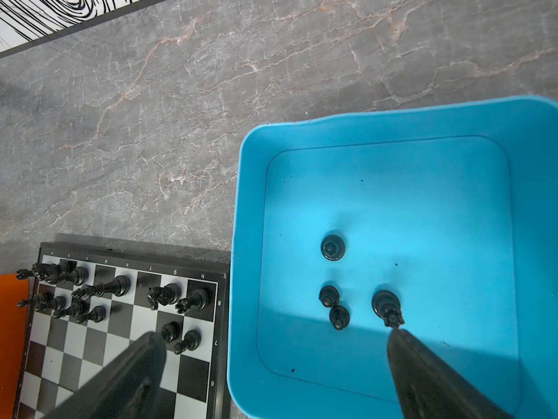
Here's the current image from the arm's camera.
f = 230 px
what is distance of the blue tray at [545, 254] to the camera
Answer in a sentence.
Relative to the camera, the blue tray at [545, 254] sits at a depth of 5.3 inches.
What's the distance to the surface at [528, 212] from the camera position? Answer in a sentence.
The distance from the camera to the surface at [528, 212] is 5.8 inches.
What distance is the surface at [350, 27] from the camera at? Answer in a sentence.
Along the camera's viewing axis, the surface at [350, 27] is 8.6 inches out.
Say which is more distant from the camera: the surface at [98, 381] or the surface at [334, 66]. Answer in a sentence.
For the surface at [98, 381] versus the surface at [334, 66], the deeper object is the surface at [334, 66].
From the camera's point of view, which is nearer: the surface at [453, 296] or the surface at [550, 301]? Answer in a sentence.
Depth-wise, of the surface at [453, 296] and the surface at [550, 301], the nearer is the surface at [550, 301].
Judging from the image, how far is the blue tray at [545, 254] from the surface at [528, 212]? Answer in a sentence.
The real-world distance between the blue tray at [545, 254] and the surface at [528, 212] is approximately 1.0 inches.
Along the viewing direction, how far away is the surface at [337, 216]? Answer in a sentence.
The z-distance from the camera to the surface at [337, 216] is 7.9 inches.
